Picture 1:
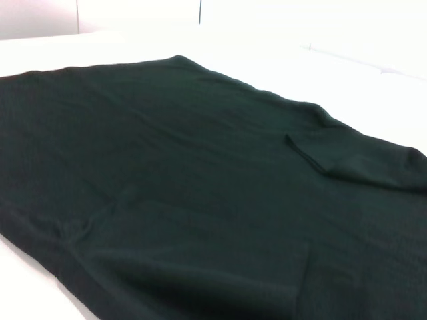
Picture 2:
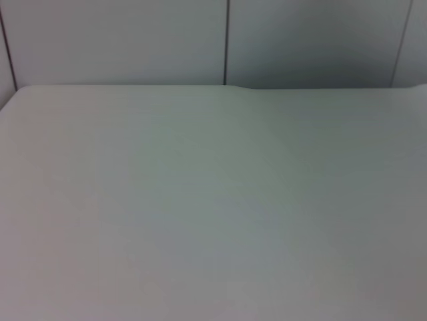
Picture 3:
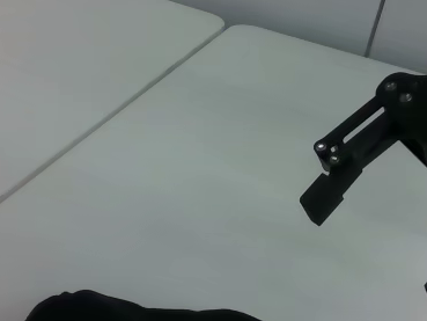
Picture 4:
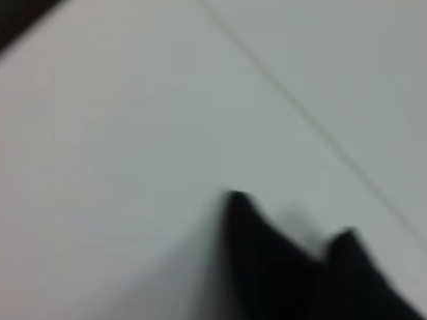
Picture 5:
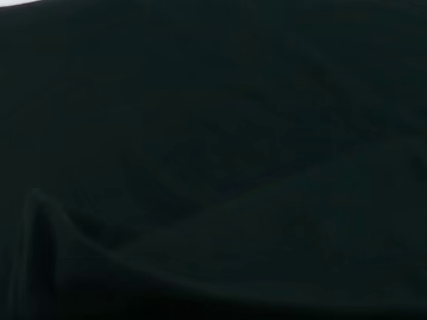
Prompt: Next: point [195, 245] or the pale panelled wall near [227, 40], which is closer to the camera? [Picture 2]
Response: point [195, 245]

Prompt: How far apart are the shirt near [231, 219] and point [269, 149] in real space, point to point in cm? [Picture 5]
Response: 6

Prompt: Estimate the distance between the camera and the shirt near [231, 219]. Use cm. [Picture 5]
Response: 32

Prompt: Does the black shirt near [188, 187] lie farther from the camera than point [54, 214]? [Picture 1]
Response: yes

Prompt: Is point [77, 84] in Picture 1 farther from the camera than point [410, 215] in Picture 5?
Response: yes

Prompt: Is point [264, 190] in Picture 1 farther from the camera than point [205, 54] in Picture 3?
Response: no

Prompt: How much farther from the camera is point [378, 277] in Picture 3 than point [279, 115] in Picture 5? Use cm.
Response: 10

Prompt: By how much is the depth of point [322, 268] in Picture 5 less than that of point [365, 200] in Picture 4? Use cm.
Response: 13

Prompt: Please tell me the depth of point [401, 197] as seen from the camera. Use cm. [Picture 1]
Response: 43

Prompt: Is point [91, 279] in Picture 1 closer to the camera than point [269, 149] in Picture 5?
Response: yes

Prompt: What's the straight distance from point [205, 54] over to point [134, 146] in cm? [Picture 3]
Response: 22

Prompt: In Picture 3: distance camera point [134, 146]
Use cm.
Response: 58

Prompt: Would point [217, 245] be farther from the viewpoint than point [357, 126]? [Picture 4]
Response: no

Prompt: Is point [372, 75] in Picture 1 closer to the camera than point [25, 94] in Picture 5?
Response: no

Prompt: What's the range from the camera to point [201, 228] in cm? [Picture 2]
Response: 40

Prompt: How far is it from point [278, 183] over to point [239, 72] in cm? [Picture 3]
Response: 20

